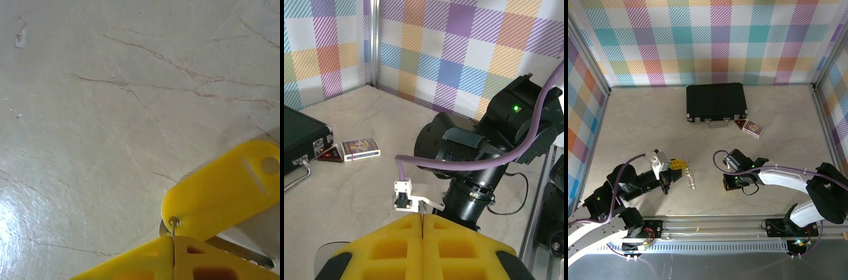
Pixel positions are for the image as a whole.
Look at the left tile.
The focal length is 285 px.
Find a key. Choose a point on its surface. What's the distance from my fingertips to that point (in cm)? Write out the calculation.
Where the fingertips would meet: pixel (173, 253), depth ≈ 9.3 cm
Key: pixel (226, 188), depth ≈ 9.4 cm
Forward = object depth - fingertip depth = 9.4 - 9.3 = 0.1 cm
Right of the fingertips ≈ 1.8 cm
Down from the fingertips ≈ -2.1 cm
Total distance = sqrt(forward^2 + right^2 + down^2) = sqrt(0.1^2 + 1.8^2 + (-2.1)^2) = 2.8 cm
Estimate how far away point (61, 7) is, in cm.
11.2
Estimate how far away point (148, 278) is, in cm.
7.1
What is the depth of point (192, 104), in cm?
9.9
